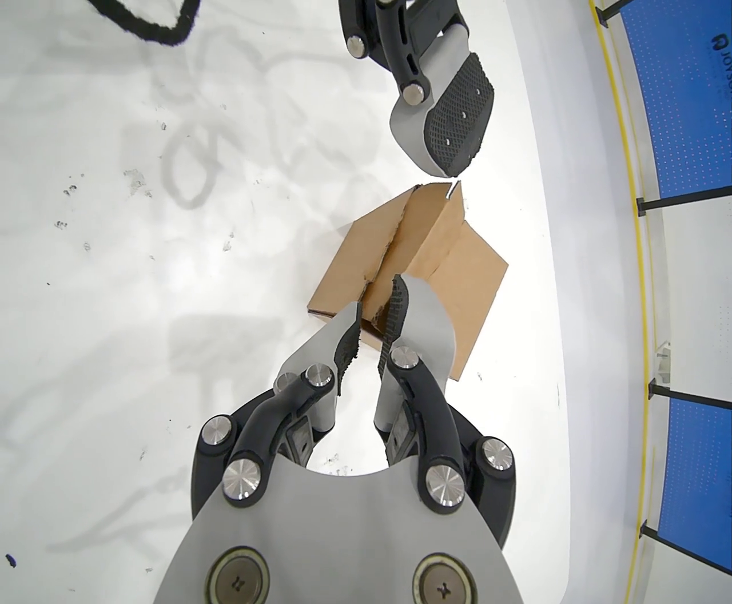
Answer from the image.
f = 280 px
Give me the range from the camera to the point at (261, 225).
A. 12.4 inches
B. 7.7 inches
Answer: B.
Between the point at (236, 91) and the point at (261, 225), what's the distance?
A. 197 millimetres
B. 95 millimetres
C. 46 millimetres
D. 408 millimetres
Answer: B.
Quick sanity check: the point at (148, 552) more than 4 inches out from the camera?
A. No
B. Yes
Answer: B.
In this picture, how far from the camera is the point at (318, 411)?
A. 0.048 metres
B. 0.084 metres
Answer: B.
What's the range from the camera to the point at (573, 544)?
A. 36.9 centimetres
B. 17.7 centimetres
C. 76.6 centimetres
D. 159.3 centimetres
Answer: D.
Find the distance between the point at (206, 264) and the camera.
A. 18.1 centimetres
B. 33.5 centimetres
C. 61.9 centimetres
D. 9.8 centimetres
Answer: A.
